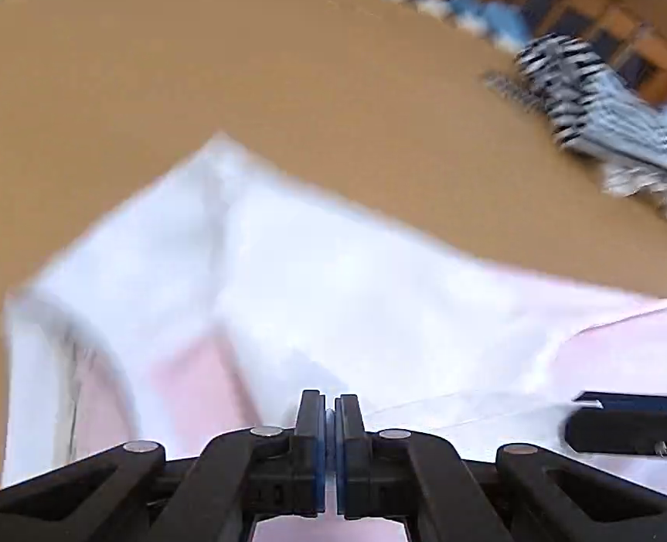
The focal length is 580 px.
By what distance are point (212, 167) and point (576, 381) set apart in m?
0.211

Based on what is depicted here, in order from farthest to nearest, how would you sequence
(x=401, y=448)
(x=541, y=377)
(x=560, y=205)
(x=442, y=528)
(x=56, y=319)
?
(x=560, y=205)
(x=541, y=377)
(x=56, y=319)
(x=401, y=448)
(x=442, y=528)

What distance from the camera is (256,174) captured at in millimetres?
263

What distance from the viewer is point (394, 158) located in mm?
338

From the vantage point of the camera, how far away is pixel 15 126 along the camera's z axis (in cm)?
23.1

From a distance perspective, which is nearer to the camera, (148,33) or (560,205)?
(148,33)

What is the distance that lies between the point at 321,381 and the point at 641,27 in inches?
31.63

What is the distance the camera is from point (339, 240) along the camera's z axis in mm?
259

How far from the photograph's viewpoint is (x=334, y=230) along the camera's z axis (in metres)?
0.260

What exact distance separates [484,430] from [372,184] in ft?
0.486

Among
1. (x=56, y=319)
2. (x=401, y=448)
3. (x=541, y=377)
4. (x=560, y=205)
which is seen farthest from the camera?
(x=560, y=205)

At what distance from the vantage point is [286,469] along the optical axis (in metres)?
0.105

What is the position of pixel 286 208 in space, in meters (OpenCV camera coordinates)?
(-0.021, -0.028, 0.256)

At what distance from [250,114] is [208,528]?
0.266m

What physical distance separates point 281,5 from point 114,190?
0.228m

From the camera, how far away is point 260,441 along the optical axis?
10.9 cm

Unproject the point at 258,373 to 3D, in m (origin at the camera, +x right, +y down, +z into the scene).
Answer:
(-0.027, 0.037, 0.205)

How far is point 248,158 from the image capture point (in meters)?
0.281

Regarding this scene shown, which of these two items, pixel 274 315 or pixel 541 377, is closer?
pixel 274 315

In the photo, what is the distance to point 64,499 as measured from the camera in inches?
3.21

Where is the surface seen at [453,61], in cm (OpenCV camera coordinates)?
(10.1, -17.5, 45.7)

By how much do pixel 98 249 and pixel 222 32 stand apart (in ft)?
0.650

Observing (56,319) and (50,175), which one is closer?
(56,319)
